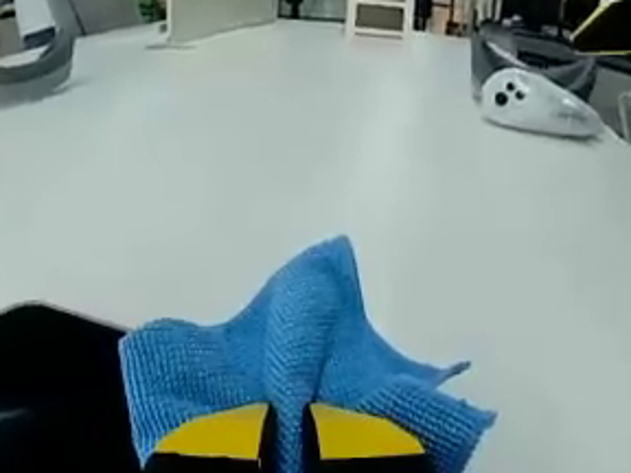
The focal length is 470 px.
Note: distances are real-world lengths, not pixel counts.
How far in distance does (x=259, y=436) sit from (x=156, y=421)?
3.6 centimetres

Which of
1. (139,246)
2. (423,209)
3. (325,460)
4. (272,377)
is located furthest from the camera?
(423,209)

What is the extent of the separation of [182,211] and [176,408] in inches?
6.13

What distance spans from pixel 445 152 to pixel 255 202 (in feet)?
0.592

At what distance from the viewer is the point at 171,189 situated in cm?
27.4

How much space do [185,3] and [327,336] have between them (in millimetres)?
919

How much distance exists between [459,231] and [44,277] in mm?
216

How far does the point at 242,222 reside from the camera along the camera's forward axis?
0.245m

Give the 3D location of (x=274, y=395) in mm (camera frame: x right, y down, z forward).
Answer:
(-10, 43, 121)

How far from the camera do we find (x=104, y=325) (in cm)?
15.9

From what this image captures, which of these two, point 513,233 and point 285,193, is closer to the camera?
point 513,233

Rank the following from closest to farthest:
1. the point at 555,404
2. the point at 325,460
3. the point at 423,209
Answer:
the point at 325,460, the point at 555,404, the point at 423,209

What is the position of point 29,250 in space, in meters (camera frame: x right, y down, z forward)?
(-0.144, 0.009, 0.203)

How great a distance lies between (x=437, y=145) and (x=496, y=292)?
0.675ft

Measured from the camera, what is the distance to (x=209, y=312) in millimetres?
180

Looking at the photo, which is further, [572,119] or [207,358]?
[572,119]

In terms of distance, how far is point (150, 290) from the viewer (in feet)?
0.618

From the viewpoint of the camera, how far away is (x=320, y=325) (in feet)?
0.461

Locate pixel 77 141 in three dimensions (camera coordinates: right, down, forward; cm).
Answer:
(-19.8, -7.8, 34.4)

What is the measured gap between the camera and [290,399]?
120mm

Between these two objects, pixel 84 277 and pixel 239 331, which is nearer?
pixel 239 331

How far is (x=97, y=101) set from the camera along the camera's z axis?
1.490ft

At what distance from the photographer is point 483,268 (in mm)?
221
